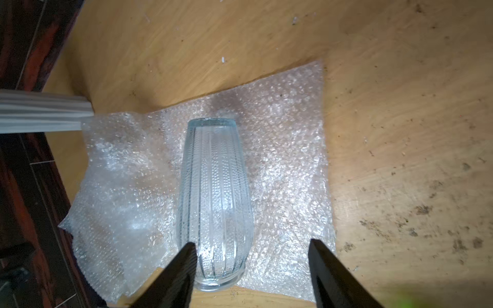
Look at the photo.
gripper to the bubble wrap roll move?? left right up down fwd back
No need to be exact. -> I'd say 3 cm to the right, 3 cm up and 18 cm forward.
